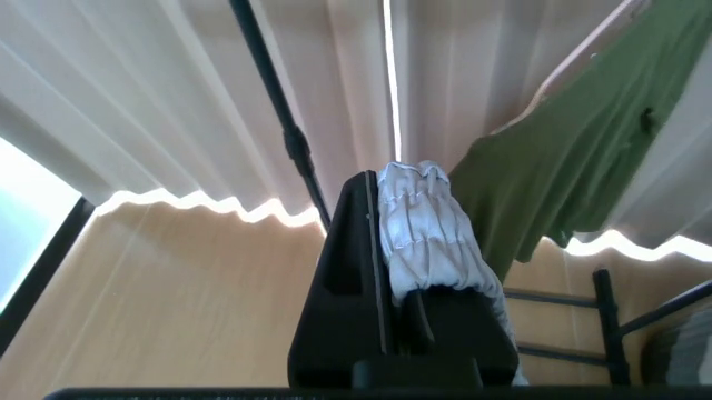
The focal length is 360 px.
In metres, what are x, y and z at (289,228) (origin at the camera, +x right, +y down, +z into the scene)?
(-0.234, 0.106, 1.389)

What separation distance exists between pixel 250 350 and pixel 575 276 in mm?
1063

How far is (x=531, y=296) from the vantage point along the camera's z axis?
109.5 centimetres

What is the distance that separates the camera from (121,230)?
5.008 feet

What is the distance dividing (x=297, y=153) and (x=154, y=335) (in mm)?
1135

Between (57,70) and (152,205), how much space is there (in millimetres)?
730

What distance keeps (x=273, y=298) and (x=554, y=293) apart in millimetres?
911

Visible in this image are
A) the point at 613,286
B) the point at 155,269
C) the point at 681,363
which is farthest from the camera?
the point at 155,269

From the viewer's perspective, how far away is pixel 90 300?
54.41 inches

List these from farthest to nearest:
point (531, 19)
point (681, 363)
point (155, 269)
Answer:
point (155, 269)
point (681, 363)
point (531, 19)

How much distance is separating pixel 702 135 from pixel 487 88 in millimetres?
424

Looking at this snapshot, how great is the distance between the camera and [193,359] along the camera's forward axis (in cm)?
120.1

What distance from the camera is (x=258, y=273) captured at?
51.79 inches

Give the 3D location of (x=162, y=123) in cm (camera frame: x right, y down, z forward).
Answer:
(-53.9, -22.1, 103.2)

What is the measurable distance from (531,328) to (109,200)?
166.7 centimetres

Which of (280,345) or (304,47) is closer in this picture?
(304,47)

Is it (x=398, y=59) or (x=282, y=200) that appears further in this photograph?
(x=282, y=200)

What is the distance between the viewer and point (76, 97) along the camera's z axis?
1012 mm

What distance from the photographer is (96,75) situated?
3.035 ft

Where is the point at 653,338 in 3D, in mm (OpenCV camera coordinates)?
(827, 376, 967)

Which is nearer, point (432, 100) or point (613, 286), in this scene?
point (432, 100)

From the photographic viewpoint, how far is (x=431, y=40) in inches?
25.65

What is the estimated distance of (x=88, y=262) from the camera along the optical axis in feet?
4.832
